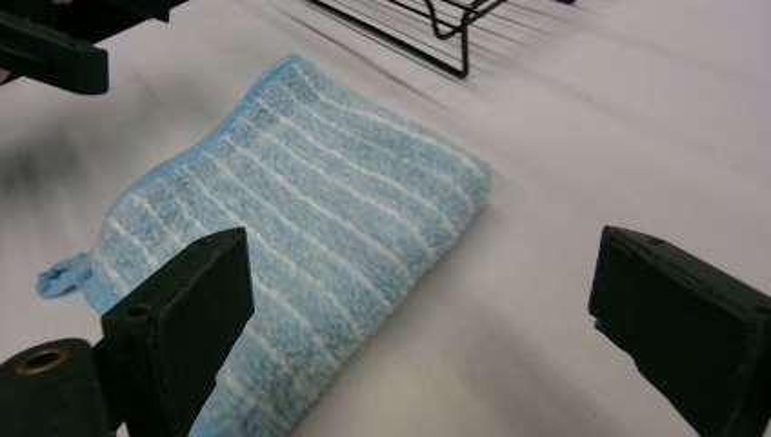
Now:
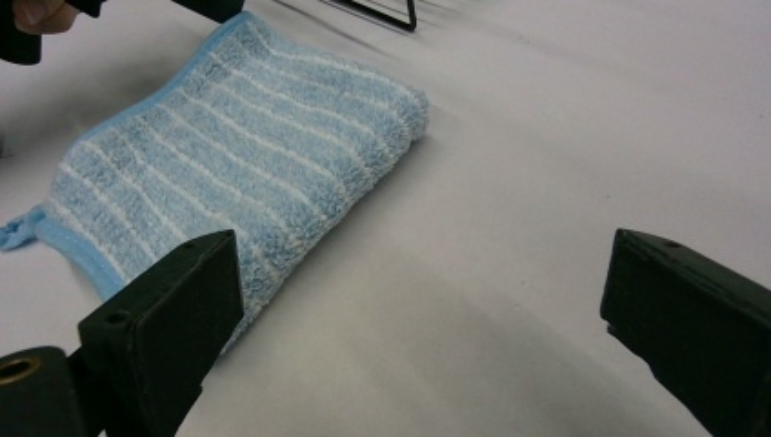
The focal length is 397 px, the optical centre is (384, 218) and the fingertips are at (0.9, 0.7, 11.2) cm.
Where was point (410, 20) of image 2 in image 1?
[462, 67]
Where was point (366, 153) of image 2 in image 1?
[430, 232]
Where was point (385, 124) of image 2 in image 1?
[450, 201]
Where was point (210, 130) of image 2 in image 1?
[259, 187]
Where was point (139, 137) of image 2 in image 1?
[186, 189]
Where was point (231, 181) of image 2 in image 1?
[285, 249]
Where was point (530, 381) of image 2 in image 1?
out of view
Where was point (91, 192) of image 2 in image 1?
[140, 252]
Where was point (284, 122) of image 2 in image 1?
[339, 186]
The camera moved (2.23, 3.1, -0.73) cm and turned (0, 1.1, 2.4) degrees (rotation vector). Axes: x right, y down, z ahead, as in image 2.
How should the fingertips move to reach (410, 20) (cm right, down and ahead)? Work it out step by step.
In image 1: (462, 67)
Lens distortion: small
Without the rotation = (462, 67) rotated by (0, -1.1, -2.4) degrees = (448, 65)
Parallax in y = 65 − 20 = 45 px
Pixels from centre = 65 − 218 = -153 px
Depth = (focal length × move down − pixels from centre × move ahead) ÷ parallax = (397 × 3.1 − (-153) × (-0.73)) ÷ 45 = (1230.7 − 111.69) ÷ 45 = 1119.01 ÷ 45 = 24.9 cm
Right of the camera = (x − centre x) × depth ÷ focal length = (410 − 384) × 24.9 ÷ 397 = 1.6 cm
Down from the camera = (y − centre y) × depth ÷ focal length = (20 − 218) × 24.9 ÷ 397 = -12.4 cm
Offset = (right, down, depth) − fingertips = (1.6, -12.4, 24.9) − (0.9, 0.7, 11.2) = (0.7, -13.1, 13.7) cm
Would the fingertips close on that exact spot? no
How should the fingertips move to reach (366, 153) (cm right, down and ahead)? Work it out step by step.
In image 1: (430, 232)
Lens distortion: small
Without the rotation = (430, 232) rotated by (0, -1.1, -2.4) degrees = (423, 230)
Parallax in y = 230 − 153 = 77 px
Pixels from centre = 230 − 218 = 12 px
Depth = (focal length × move down − pixels from centre × move ahead) ÷ parallax = (397 × 3.1 − 12 × (-0.73)) ÷ 77 = (1230.7 − (-8.76)) ÷ 77 = 1239.46 ÷ 77 = 16.1 cm
Right of the camera = (x − centre x) × depth ÷ focal length = (366 − 384) × 16.1 ÷ 397 = -0.7 cm
Down from the camera = (y − centre y) × depth ÷ focal length = (153 − 218) × 16.1 ÷ 397 = -2.6 cm
Offset = (right, down, depth) − fingertips = (-0.7, -2.6, 16.1) − (0.9, 0.7, 11.2) = (-1.6, -3.3, 4.9) cm
Would the fingertips close on that exact spot? no
